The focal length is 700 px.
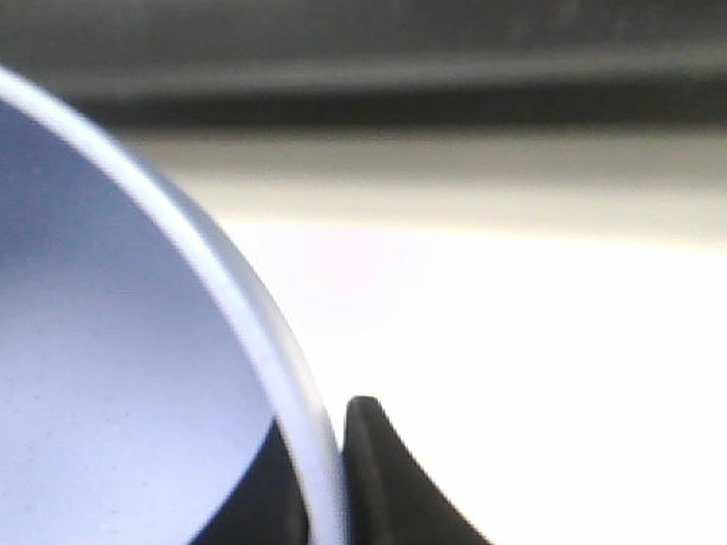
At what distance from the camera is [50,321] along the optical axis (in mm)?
150

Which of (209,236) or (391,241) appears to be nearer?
(209,236)

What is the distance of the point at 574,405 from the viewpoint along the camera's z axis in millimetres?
336

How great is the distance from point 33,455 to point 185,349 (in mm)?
42

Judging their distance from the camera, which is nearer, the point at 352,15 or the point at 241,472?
the point at 241,472

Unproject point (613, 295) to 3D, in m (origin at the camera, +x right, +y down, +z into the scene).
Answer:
(0.111, 0.010, 0.319)

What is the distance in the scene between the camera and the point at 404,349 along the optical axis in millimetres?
358

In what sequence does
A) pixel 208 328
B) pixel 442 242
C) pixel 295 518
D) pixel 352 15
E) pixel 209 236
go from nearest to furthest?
1. pixel 295 518
2. pixel 209 236
3. pixel 208 328
4. pixel 352 15
5. pixel 442 242

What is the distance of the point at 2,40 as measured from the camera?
33.7 cm

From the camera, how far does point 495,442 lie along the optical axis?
0.35 m

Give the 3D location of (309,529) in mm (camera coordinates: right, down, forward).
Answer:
(-6, 30, 84)

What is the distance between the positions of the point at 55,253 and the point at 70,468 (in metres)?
0.05

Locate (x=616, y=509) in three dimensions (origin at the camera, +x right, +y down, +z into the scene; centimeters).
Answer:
(11.9, 11.2, 34.0)

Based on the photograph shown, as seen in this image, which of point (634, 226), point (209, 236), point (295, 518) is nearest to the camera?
point (295, 518)

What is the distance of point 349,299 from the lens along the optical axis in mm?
362

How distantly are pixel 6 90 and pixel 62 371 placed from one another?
2.54 inches

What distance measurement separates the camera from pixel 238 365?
0.14 meters

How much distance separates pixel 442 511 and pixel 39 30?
1.087ft

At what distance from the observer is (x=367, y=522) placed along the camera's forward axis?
80 mm

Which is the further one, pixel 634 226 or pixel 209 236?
pixel 634 226

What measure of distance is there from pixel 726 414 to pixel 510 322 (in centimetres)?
9.8

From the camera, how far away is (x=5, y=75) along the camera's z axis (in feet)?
0.37
